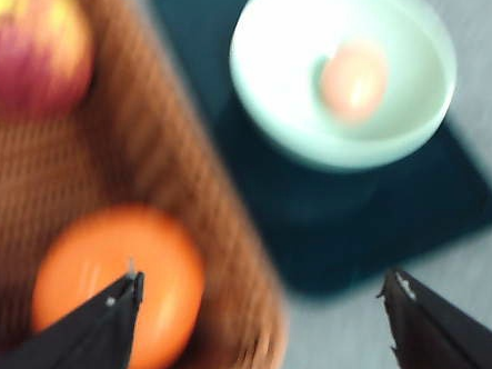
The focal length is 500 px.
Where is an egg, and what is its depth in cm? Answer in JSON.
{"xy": [354, 78], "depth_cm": 35.6}
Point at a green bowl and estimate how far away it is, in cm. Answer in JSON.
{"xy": [314, 8], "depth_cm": 35.6}
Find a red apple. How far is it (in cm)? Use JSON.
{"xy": [18, 31], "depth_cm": 25.4}
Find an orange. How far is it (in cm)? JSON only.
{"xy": [90, 256], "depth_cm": 22.6}
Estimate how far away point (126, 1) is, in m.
0.29
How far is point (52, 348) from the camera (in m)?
0.09
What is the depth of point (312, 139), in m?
0.28
